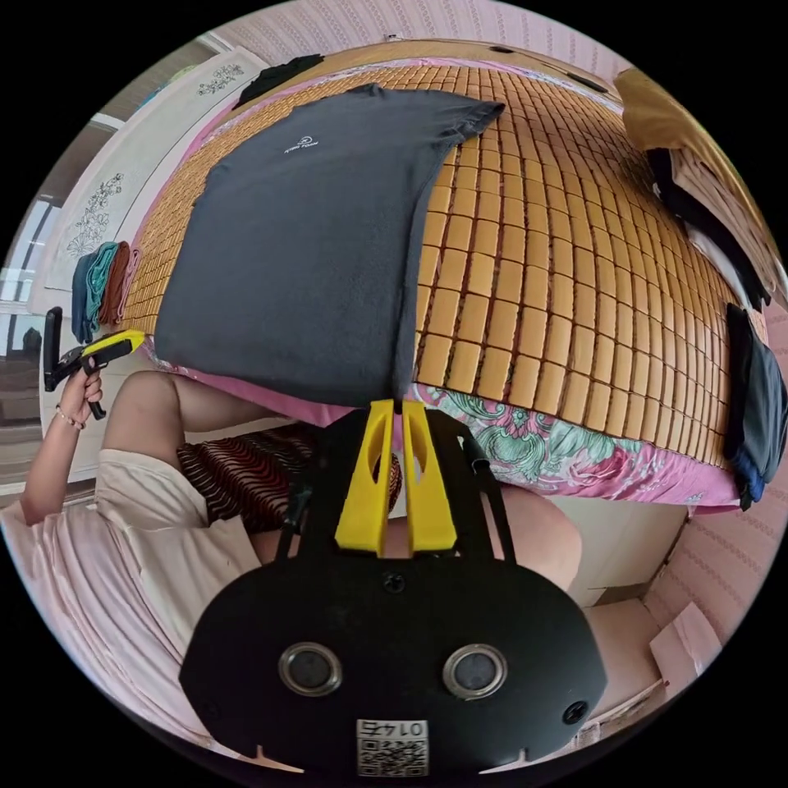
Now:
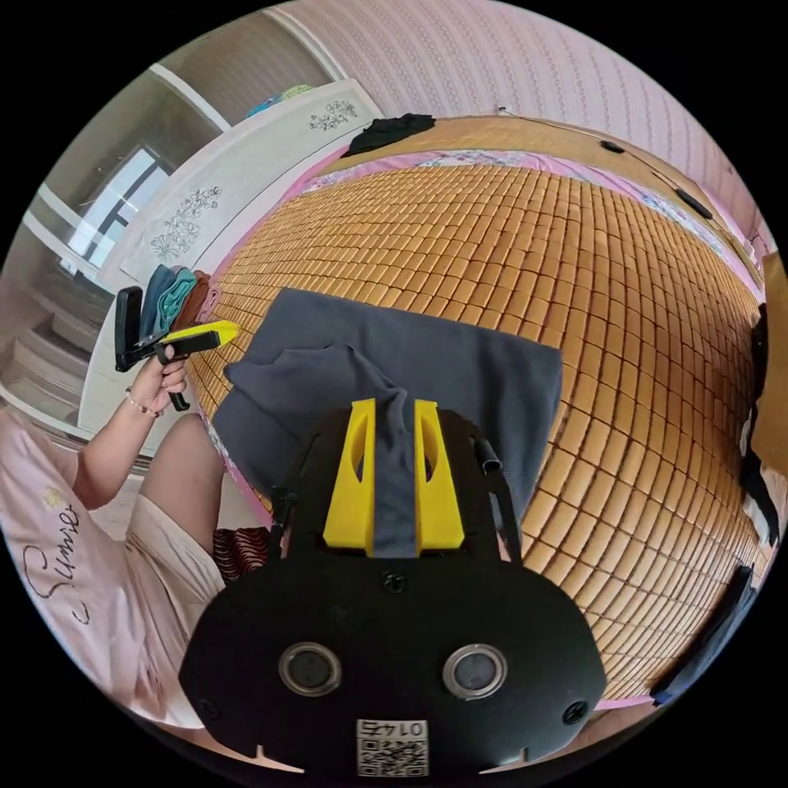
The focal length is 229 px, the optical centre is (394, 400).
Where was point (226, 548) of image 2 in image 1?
[196, 461]
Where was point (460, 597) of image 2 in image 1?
on the gripper
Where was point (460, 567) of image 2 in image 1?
on the gripper
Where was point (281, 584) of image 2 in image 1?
on the gripper
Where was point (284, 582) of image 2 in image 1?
on the gripper
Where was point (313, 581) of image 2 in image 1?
on the gripper
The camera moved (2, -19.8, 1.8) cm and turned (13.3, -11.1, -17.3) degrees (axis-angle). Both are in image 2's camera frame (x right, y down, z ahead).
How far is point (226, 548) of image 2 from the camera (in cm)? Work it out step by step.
Match in image 1: (196, 461)
Lens distortion: too large to triangulate
Depth by eye ~ 30.0 cm
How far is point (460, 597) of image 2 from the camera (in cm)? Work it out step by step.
Match in image 1: it moves with the camera, so can't triangulate
Depth by eye ~ 4.0 cm
